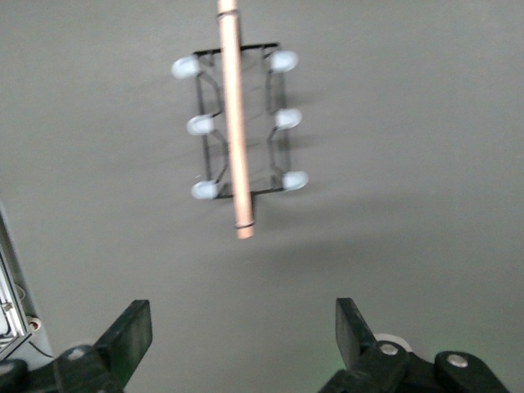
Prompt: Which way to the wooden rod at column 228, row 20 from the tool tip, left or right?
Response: Left

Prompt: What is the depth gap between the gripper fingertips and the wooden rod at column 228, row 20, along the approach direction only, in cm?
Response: 16.8 cm

